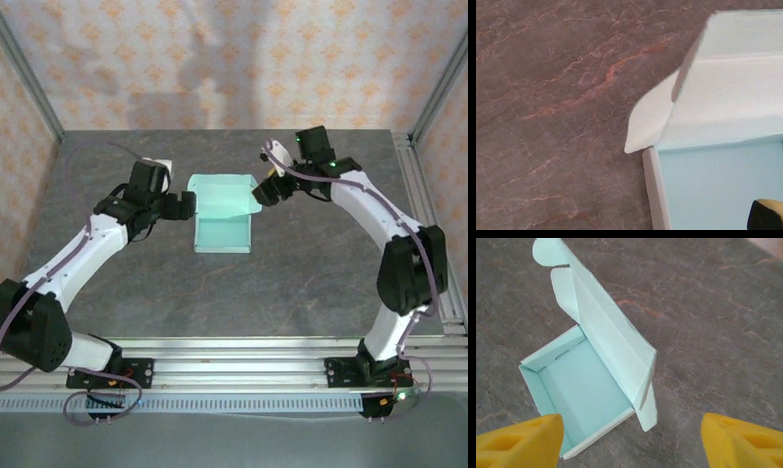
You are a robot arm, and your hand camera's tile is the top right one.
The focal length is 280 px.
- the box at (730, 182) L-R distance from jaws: right: 11.7 centimeters
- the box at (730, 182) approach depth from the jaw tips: 14.5 centimeters
